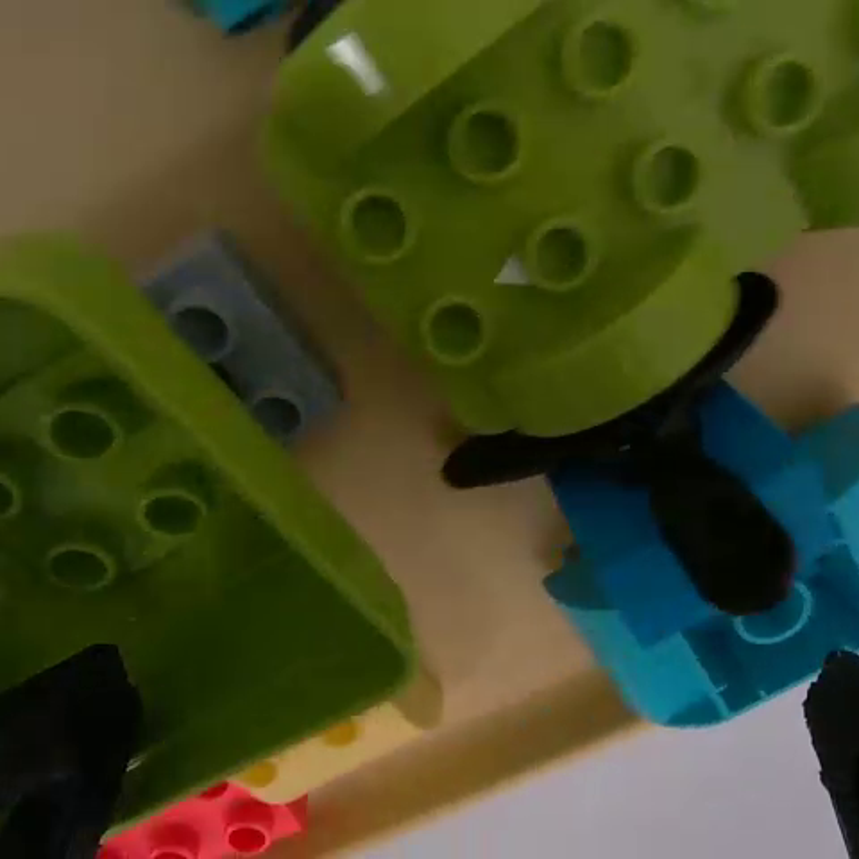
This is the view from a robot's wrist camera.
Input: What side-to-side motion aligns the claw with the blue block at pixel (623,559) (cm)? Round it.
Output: right by 2 centimetres
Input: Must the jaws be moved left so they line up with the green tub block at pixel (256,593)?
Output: yes
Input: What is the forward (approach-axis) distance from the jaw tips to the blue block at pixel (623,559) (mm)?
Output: 7 millimetres
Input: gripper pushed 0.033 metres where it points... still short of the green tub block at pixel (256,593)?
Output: no
